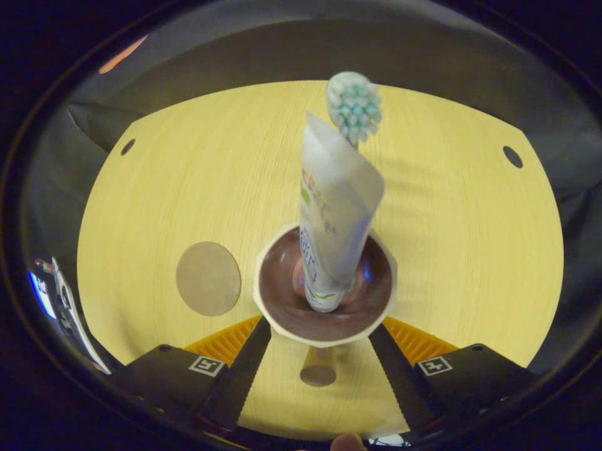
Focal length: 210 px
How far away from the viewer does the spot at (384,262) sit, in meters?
0.098 meters
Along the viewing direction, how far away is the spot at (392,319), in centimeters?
11.9 centimeters
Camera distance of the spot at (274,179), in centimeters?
22.8 centimeters
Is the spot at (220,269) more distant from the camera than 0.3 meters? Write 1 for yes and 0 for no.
0
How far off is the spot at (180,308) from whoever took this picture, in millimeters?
199 millimeters
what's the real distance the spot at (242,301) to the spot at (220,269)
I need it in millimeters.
47 millimeters
